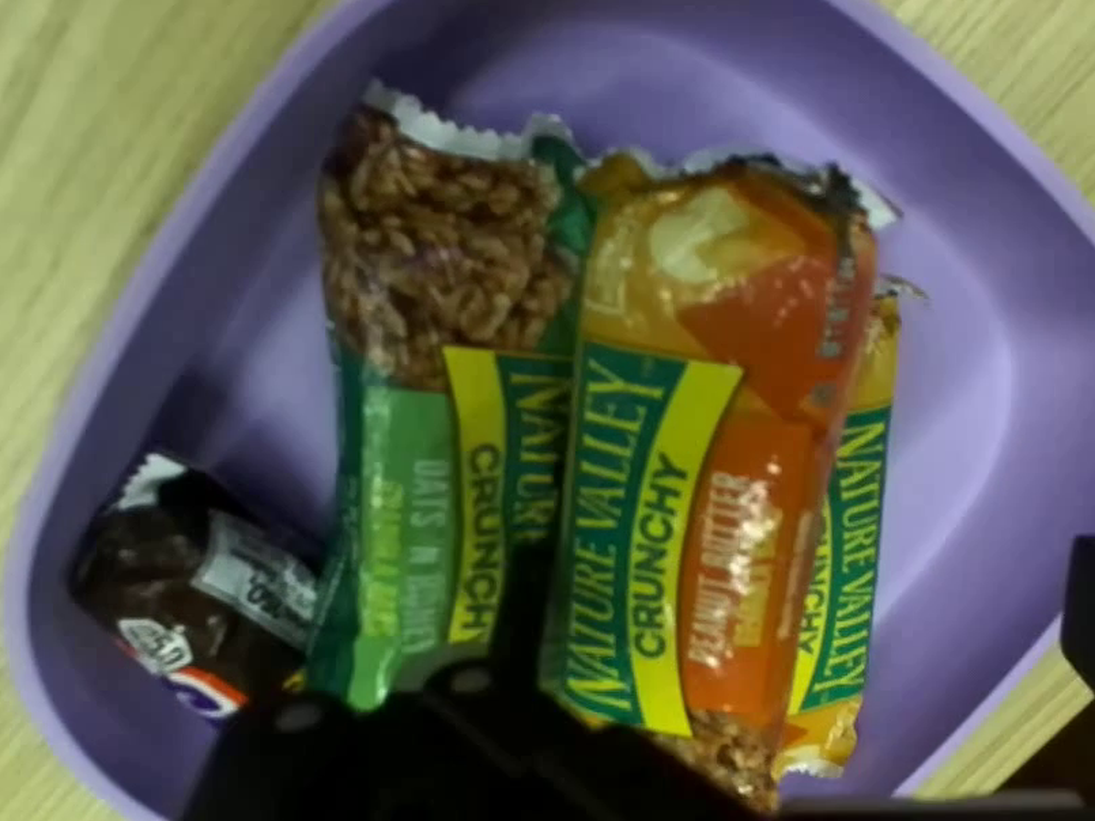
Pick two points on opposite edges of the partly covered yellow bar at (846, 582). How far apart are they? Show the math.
Real size ≈ 9.9 cm
Opposite edges: (812, 777), (900, 279)
Apparent size = sqrt((900 - 812)^2 + (777 - 279)^2) = 506 px
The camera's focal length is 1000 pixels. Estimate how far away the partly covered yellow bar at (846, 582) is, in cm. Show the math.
Depth = focal length * real size / apparent size = 1000 * 9.9 / 506 = 19.6 cm
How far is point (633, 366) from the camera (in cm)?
14.4
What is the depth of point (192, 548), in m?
0.154
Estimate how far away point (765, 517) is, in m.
0.150
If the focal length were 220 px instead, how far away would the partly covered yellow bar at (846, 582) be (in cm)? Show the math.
Depth = focal length * real size / apparent size = 220 * 9.9 / 506 = 4.3 cm
